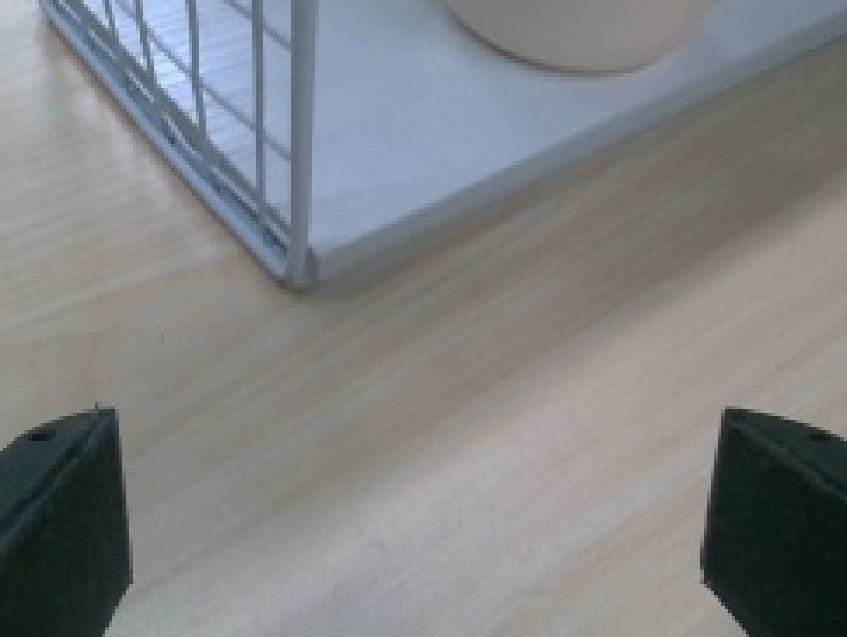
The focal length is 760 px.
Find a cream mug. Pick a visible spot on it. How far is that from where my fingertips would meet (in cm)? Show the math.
Where the fingertips would meet: pixel (404, 453), depth ≈ 11.4 cm
Cream mug: pixel (603, 26), depth ≈ 21.3 cm
Ahead = object depth - fingertip depth = 21.3 - 11.4 = 9.9 cm
Right of the fingertips ≈ 6.5 cm
Down from the fingertips ≈ -11.4 cm
Distance = √(ahead² + right² + down²) = √(9.9² + 6.5² + (-11.4)²) = 16.4 cm
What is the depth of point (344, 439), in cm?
17.1
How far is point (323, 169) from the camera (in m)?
0.199
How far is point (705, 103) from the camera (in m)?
0.255
